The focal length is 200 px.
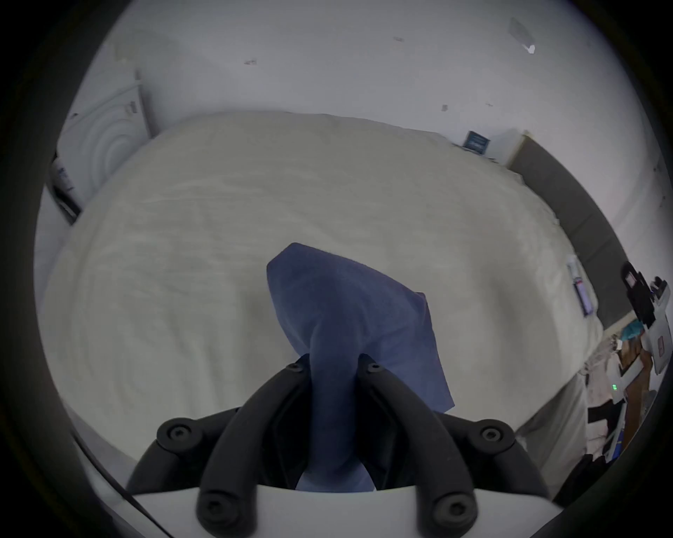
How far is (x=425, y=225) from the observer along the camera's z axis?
363 mm

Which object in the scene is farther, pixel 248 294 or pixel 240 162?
pixel 240 162

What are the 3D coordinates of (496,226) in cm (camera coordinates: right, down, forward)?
(44.3, -12.1, 42.8)

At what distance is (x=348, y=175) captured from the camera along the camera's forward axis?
412mm

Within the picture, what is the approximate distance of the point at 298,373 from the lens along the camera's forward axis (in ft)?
0.285

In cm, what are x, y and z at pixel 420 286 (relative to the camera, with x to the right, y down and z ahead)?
(12.8, 2.5, 29.0)

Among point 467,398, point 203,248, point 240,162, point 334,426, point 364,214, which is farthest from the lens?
point 240,162

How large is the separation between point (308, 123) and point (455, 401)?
88.9 cm

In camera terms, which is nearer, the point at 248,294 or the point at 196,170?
the point at 248,294

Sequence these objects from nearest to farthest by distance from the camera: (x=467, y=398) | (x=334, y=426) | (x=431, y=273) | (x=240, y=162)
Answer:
1. (x=334, y=426)
2. (x=467, y=398)
3. (x=431, y=273)
4. (x=240, y=162)

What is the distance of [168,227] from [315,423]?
1.276ft

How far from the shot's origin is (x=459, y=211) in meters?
0.420

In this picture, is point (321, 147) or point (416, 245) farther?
point (321, 147)

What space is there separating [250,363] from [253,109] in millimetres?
1104

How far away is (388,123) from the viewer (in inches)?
32.85

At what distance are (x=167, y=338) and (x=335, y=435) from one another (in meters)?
0.253

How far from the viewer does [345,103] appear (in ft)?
2.465

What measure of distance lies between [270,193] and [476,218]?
49.1cm

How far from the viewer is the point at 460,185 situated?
50.7cm

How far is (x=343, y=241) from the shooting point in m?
0.310

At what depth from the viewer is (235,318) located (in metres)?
0.224

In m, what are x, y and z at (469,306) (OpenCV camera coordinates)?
(0.223, 0.062, 0.286)

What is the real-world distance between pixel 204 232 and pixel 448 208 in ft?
1.682
